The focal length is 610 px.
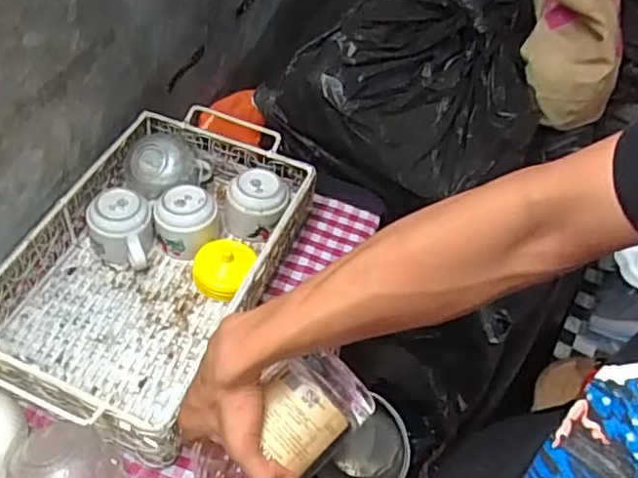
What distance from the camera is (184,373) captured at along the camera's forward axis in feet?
2.13

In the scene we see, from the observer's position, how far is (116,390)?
0.62 m

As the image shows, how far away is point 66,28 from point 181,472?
0.47m

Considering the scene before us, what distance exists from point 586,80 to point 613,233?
0.70 metres

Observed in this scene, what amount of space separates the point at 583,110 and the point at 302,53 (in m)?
0.46

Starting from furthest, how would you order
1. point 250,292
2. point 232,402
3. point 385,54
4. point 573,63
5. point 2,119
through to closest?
point 573,63
point 385,54
point 250,292
point 2,119
point 232,402

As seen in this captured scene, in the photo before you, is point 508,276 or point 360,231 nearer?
point 508,276

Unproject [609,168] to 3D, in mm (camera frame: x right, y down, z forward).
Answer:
(149, -36, 352)

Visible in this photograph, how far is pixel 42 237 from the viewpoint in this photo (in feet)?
2.19

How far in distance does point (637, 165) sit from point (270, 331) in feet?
0.77

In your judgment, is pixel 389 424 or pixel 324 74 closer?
pixel 324 74

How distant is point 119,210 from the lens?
70.6 cm

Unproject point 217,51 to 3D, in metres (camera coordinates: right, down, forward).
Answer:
(-0.186, -0.333, 1.087)

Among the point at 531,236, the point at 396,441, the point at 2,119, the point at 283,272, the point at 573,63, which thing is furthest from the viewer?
the point at 396,441

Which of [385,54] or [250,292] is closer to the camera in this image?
[250,292]

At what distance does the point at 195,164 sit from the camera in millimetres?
806

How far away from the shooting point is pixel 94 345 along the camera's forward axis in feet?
2.13

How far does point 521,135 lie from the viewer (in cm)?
94.9

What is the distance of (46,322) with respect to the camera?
658 mm

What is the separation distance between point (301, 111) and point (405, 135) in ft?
0.48

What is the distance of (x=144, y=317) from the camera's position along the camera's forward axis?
684 millimetres

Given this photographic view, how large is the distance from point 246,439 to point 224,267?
28.8 cm

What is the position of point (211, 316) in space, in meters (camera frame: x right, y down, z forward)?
(-0.129, 0.092, 0.703)
